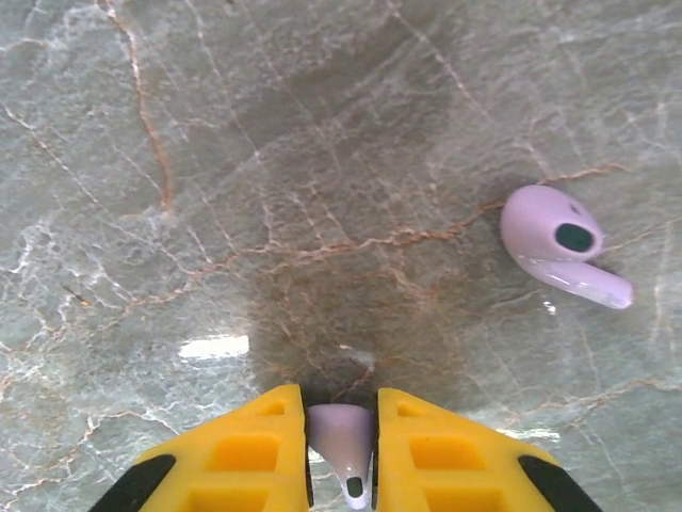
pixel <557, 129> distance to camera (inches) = 2.8
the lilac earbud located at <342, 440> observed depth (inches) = 3.4
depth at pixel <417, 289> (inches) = 3.3
